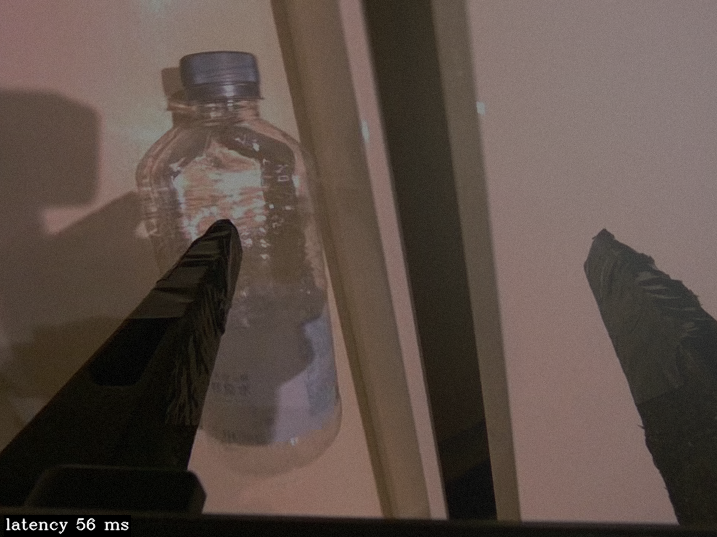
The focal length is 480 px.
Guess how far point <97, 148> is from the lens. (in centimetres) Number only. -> 21.7
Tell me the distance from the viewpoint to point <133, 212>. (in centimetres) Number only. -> 22.6
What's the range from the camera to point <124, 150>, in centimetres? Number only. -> 22.0
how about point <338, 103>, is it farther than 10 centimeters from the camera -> Yep
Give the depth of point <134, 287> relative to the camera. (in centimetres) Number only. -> 23.2
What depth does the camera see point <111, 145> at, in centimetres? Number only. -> 21.8
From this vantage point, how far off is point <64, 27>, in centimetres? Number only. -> 20.3
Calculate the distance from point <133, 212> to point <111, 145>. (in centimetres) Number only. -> 3.0
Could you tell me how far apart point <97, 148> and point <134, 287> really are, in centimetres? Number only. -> 6.4
